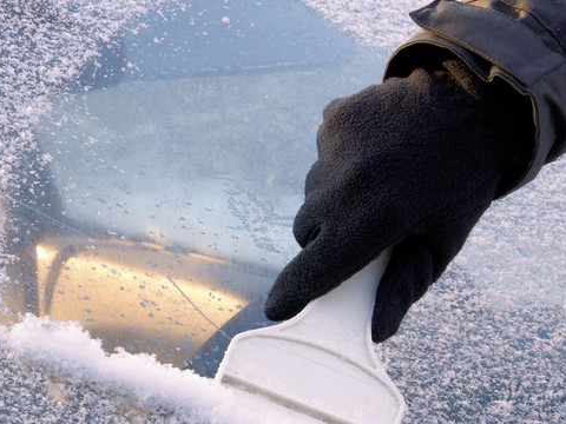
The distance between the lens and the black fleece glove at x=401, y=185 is 72.4 centimetres.
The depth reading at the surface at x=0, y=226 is 75.7 centimetres.
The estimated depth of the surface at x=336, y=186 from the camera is 73.3 centimetres.
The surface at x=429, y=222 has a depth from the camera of 73.2 centimetres.
